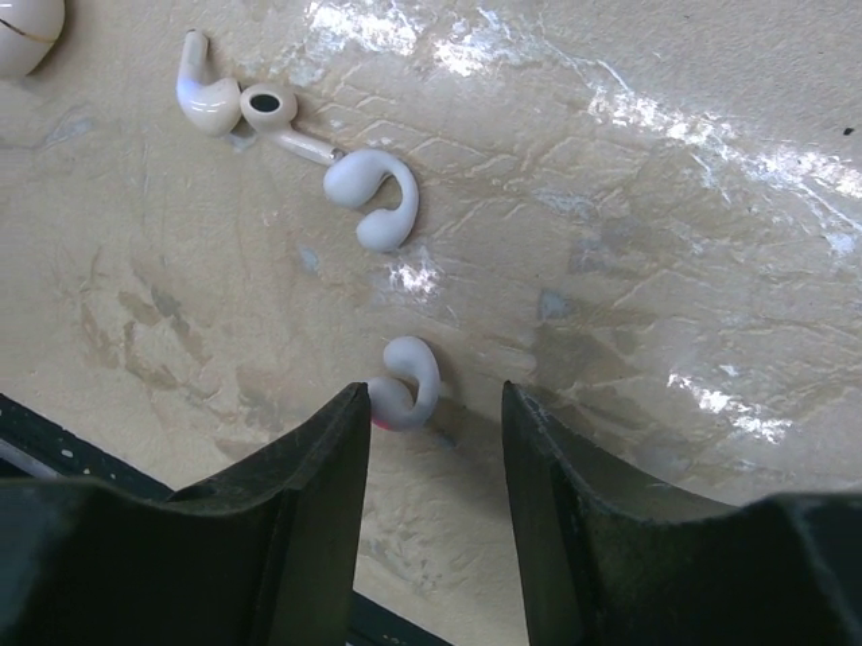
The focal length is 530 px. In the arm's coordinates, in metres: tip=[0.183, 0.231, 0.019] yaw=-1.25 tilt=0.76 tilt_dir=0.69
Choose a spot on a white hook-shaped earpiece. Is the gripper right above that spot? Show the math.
White hook-shaped earpiece: at (408, 357)
Where the gripper would land: (448, 385)
Gap right in the picture ~ -0.011 m
Gap up in the picture ~ 0.009 m
Picture right, in the arm's axes = (cos(yaw), sin(yaw)) = (cos(-1.25), sin(-1.25)) = (0.315, -0.949)
Picture up, in the arm's axes = (-sin(yaw), cos(yaw)) = (0.949, 0.315)
Move = gap right * picture right + gap up * picture up = -0.011 * (0.315, -0.949) + 0.009 * (0.949, 0.315) = (0.005, 0.013) m
Target = tip + move = (0.183, 0.231) + (0.005, 0.013) = (0.188, 0.244) m
Distance to move = sqrt(0.005**2 + 0.013**2) = 0.014 m
Lined up (within 0.02 m)? 0.014 < 0.02, so yes
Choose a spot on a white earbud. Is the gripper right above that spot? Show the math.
White earbud: at (210, 106)
Where the gripper would land: (448, 385)
Gap right in the picture ~ -0.065 m
Gap up in the picture ~ 0.081 m
Picture right, in the arm's axes = (cos(yaw), sin(yaw)) = (cos(-1.25), sin(-1.25)) = (0.315, -0.949)
Picture up, in the arm's axes = (-sin(yaw), cos(yaw)) = (0.949, 0.315)
Move = gap right * picture right + gap up * picture up = -0.065 * (0.315, -0.949) + 0.081 * (0.949, 0.315) = (0.056, 0.087) m
Target = tip + move = (0.183, 0.231) + (0.056, 0.087) = (0.239, 0.318) m
Distance to move = sqrt(0.056**2 + 0.087**2) = 0.103 m
Lined up (within 0.02 m)? 0.103 >= 0.02, so no
